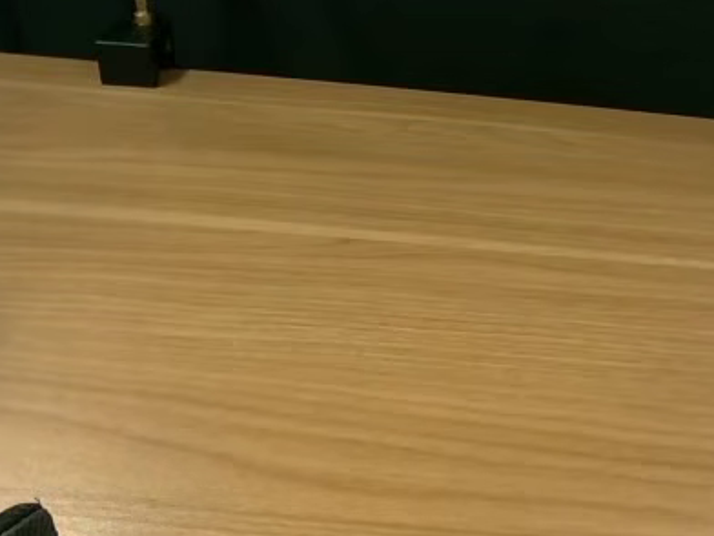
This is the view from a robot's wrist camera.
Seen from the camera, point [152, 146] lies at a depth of 49.4 cm.
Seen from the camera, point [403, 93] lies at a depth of 59.6 cm.
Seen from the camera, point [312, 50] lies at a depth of 71.3 cm.
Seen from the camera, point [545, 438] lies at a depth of 29.5 cm.
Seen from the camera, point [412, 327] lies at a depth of 35.1 cm.
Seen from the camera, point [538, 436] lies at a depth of 29.5 cm.
